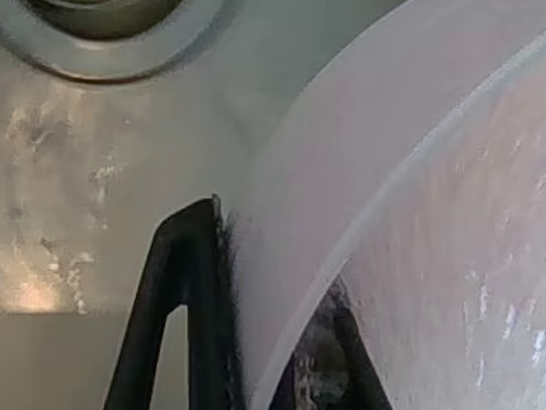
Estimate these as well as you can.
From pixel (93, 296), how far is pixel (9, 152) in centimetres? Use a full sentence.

The direct distance between pixel (93, 296) and pixel (9, 152) works out to 7.1 cm.

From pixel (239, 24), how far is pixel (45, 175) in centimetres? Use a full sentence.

The direct distance between pixel (239, 24) and pixel (45, 175) works out to 10.1 cm.

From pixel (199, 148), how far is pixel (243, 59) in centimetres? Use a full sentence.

The direct distance between pixel (199, 148) and pixel (243, 59) works out to 4.1 cm.

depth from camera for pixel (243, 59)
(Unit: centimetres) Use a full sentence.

Measured from the camera, pixel (243, 59) is 38.5 cm away.

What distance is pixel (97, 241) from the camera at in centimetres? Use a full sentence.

Pixel (97, 241) has a depth from the camera of 37.1 cm.

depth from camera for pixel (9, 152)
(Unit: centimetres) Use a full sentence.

From where the picture was taken, pixel (9, 152) is about 34.6 cm away.

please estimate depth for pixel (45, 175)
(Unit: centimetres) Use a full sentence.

Pixel (45, 175) is at a depth of 35.5 cm.

